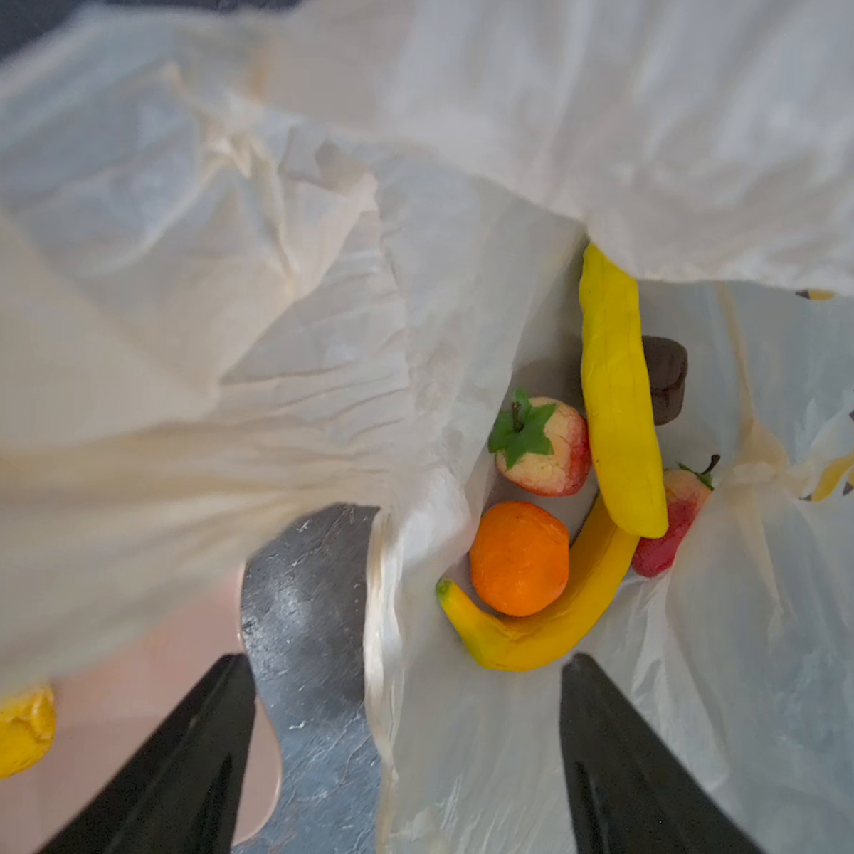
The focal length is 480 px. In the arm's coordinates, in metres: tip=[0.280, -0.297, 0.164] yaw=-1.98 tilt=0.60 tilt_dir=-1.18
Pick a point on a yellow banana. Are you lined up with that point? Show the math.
Yellow banana: pixel (514, 645)
Spot straight below the gripper: (259, 510)
Gap right in the image ≈ 0.134 m
Gap up in the image ≈ -0.079 m
Image right, in the arm's axes = (cos(yaw), sin(yaw)) = (cos(-1.98), sin(-1.98)) = (-0.398, -0.917)
Image up, in the arm's axes = (-sin(yaw), cos(yaw)) = (0.917, -0.398)
Move = gap right × image right + gap up × image up = 0.134 × (-0.398, -0.917) + (-0.079) × (0.917, -0.398) = (-0.126, -0.091) m
New position = tip + move = (0.280, -0.297) + (-0.126, -0.091) = (0.154, -0.388) m
Length of the move = √((-0.126)² + (-0.091)²) = 0.155 m
Lined up (within 0.02 m)? 0.155 ≥ 0.02, so no
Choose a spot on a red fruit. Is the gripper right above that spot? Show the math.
Red fruit: pixel (685, 485)
Spot straight below the gripper: (259, 510)
Gap right in the image ≈ 0.267 m
Gap up in the image ≈ -0.004 m
Image right, in the arm's axes = (cos(yaw), sin(yaw)) = (cos(-1.98), sin(-1.98)) = (-0.398, -0.917)
Image up, in the arm's axes = (-sin(yaw), cos(yaw)) = (0.917, -0.398)
Move = gap right × image right + gap up × image up = 0.267 × (-0.398, -0.917) + (-0.004) × (0.917, -0.398) = (-0.110, -0.243) m
New position = tip + move = (0.280, -0.297) + (-0.110, -0.243) = (0.170, -0.540) m
Length of the move = √((-0.110)² + (-0.243)²) = 0.267 m
Lined up (within 0.02 m)? 0.267 ≥ 0.02, so no
